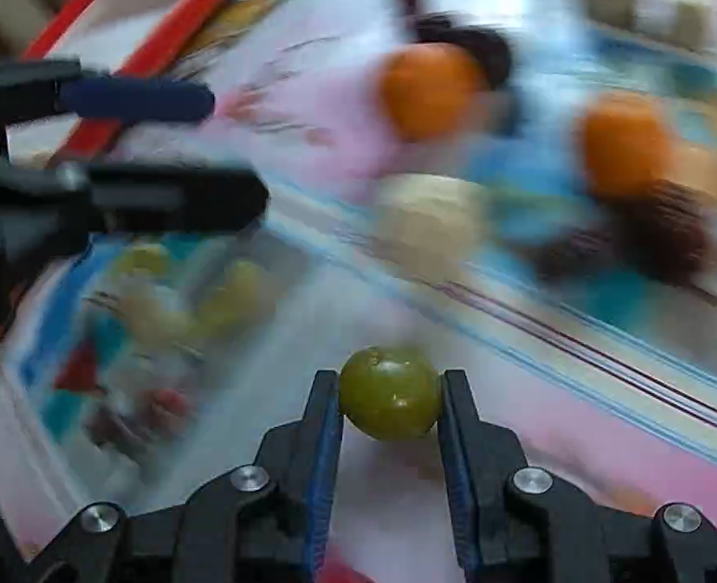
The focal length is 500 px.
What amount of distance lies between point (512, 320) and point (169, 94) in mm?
150

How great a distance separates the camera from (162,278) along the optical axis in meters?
0.19

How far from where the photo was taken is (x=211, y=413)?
0.15 meters

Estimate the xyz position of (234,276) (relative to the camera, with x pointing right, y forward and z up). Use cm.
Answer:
(-4.5, 17.7, 0.5)

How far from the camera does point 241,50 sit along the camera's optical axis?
0.26 m

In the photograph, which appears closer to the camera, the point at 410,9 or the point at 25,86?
the point at 25,86

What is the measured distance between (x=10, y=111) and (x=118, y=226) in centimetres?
9.0

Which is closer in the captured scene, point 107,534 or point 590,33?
point 107,534

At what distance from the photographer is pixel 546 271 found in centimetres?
13.9

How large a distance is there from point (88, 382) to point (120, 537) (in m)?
0.14

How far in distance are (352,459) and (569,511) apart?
75 millimetres

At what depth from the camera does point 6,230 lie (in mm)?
86

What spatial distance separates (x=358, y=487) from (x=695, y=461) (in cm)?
9.1

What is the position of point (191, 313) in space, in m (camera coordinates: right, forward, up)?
(-0.062, 0.177, -0.008)

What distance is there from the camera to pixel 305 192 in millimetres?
185

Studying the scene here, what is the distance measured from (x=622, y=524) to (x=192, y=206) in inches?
4.63

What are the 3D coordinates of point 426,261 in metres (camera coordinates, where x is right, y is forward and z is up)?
(0.020, 0.142, 0.009)

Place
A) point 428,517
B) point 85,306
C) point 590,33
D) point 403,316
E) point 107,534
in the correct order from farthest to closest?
point 85,306, point 590,33, point 403,316, point 428,517, point 107,534

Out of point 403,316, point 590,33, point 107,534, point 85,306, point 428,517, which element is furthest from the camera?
point 85,306

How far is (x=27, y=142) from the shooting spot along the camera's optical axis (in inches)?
11.93

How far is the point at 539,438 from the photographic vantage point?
119 millimetres

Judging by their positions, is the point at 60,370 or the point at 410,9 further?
the point at 410,9

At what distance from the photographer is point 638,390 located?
11.5cm
